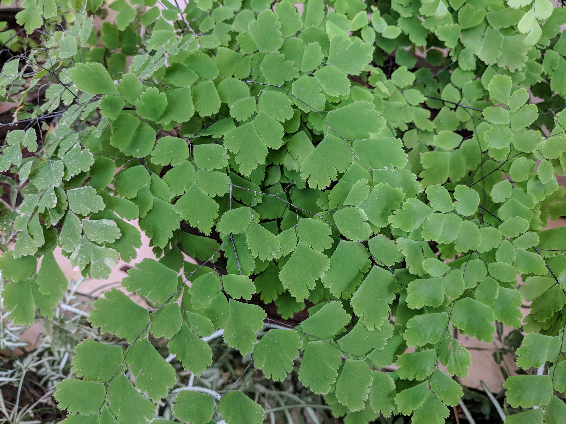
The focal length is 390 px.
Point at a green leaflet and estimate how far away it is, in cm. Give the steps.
Location: (277, 352)
Opposite edges: (265, 375), (290, 331)
Size in the image = √((290 − 265)² + (375 − 331)²) = 51 px
Physical size ≈ 1.9 cm
Depth = focal length × physical size / size in the image = 390 × 1.9 / 51 = 14.5 cm
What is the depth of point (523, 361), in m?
0.150
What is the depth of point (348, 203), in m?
0.152
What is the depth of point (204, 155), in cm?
15.8
